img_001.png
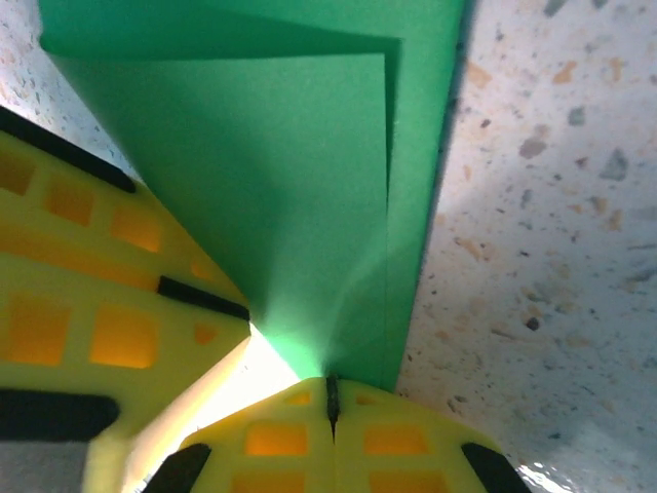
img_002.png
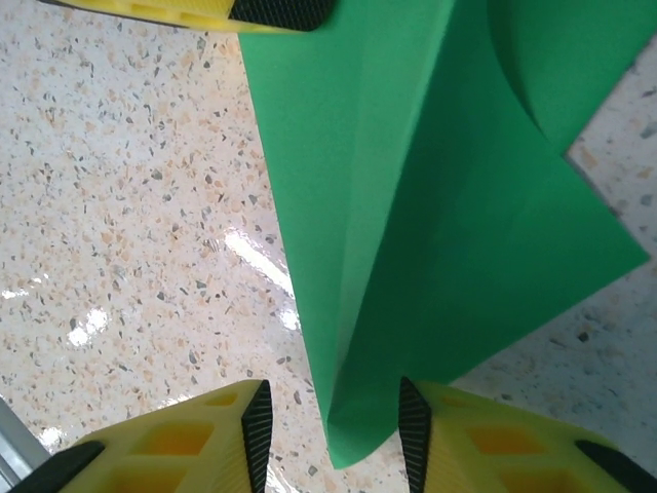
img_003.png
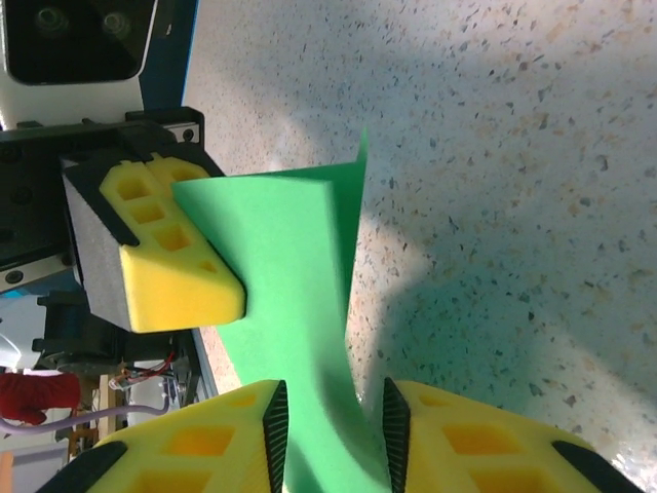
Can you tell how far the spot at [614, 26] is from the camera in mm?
About 103 mm.
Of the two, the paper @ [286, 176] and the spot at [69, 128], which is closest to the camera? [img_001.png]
The paper @ [286, 176].
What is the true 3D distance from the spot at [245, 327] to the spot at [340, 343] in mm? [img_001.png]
About 20 mm.
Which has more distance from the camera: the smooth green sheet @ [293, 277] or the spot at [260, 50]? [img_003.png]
The spot at [260, 50].
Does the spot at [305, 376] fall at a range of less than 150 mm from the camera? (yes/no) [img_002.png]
Yes.
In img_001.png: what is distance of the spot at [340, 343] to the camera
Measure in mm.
About 84 mm.
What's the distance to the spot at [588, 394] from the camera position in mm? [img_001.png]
About 62 mm.
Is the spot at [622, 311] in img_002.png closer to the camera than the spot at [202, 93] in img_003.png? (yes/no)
Yes.
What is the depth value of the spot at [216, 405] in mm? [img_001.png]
About 128 mm.
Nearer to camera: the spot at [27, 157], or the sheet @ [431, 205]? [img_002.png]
The sheet @ [431, 205].
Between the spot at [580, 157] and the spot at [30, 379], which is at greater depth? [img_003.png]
The spot at [30, 379].
